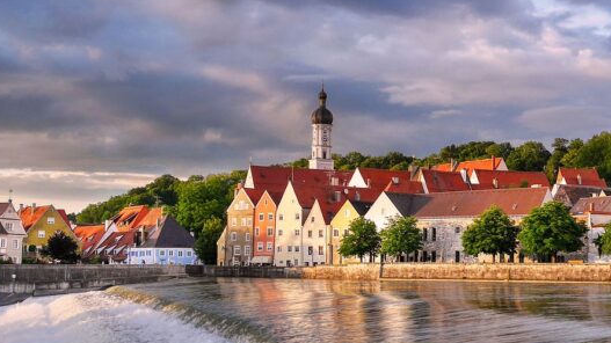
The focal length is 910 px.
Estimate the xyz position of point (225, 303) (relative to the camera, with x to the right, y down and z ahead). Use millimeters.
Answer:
(-4329, 7304, 51765)

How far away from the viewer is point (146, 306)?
53.3m

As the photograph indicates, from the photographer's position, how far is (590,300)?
4416cm

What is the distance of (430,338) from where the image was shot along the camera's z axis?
25.4m

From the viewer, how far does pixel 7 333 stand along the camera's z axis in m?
40.5

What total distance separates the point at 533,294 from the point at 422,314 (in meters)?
19.3

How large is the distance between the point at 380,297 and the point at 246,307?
12.6 m

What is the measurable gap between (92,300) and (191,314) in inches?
1057

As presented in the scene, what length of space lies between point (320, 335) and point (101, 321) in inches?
696

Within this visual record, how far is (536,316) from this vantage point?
1295 inches

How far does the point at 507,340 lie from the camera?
23559 mm

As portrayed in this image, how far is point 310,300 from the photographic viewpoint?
53.0m

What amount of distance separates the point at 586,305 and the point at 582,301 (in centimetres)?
368

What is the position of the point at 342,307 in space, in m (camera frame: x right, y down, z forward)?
(1.84, 6.59, 44.29)

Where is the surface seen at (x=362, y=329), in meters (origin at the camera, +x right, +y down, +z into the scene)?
(1.91, 5.24, 30.26)

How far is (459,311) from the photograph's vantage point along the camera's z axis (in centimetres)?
3903

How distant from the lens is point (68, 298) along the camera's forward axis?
245 ft
